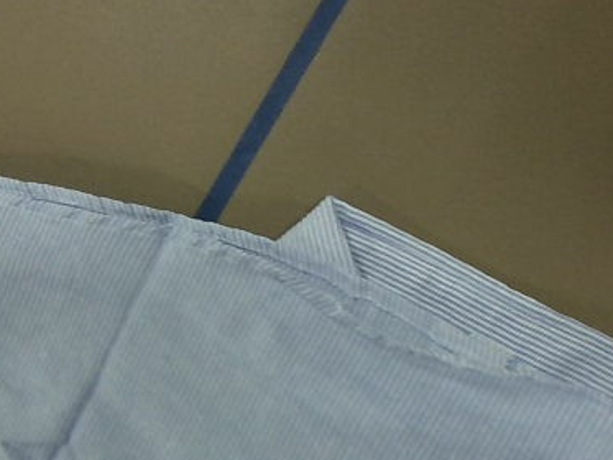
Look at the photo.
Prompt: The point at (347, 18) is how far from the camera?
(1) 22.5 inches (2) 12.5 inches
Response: 2

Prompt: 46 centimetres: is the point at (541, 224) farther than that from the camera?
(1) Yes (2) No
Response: 2

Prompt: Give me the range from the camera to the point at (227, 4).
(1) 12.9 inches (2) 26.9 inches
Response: 1

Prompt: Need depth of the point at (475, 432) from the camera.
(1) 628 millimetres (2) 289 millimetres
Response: 2

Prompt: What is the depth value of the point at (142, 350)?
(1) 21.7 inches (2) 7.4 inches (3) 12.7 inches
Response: 3

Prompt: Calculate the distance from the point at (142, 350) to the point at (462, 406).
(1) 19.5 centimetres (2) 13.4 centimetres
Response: 2

